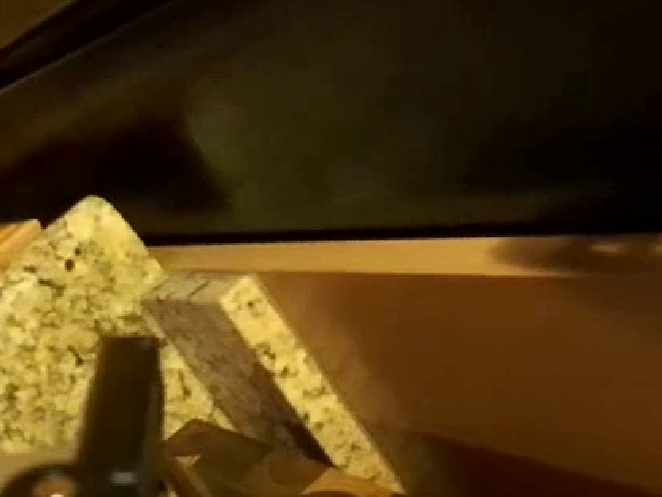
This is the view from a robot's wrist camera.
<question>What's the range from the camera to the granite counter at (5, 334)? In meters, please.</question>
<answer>0.547</answer>
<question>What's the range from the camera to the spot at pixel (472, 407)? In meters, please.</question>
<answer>0.422</answer>
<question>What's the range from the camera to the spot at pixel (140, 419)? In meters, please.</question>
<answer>0.131</answer>
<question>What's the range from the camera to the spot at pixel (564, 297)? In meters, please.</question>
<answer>0.329</answer>
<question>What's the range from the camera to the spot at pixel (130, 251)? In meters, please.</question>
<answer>0.580</answer>
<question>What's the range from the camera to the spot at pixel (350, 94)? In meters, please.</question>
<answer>0.411</answer>
